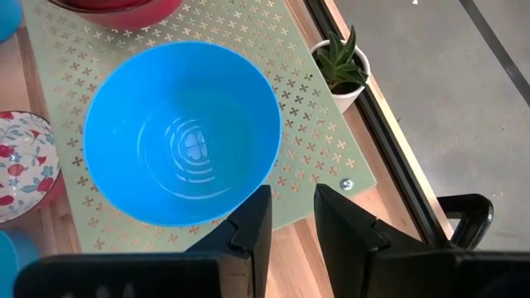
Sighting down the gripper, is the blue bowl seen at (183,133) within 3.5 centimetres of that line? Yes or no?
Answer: No.
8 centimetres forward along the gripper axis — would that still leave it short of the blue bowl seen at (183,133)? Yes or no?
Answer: Yes.
